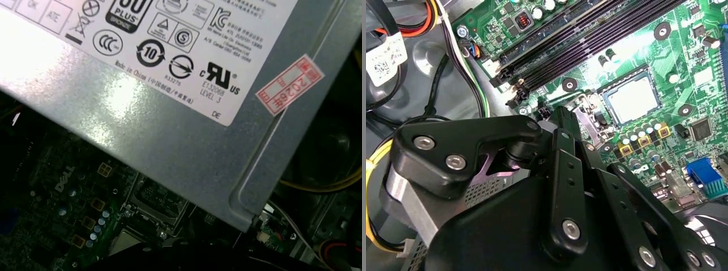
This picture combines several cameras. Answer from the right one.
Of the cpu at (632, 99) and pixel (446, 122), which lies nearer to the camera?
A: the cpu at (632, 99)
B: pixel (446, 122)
B
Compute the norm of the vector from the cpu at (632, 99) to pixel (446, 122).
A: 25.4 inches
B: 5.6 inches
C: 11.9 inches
B
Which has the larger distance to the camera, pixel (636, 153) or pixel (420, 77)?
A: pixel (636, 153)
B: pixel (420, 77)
A
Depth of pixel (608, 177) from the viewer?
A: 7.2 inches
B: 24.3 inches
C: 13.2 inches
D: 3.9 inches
D
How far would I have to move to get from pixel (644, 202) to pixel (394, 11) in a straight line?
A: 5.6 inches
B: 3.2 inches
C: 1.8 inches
A
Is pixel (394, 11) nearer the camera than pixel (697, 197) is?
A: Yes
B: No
A
